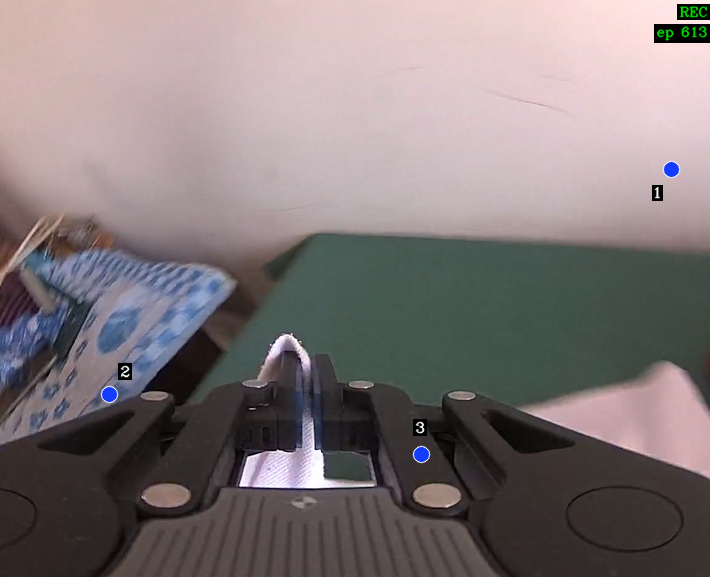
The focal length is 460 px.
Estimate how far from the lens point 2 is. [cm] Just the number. 44
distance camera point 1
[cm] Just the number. 25
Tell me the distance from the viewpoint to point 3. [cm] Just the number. 8
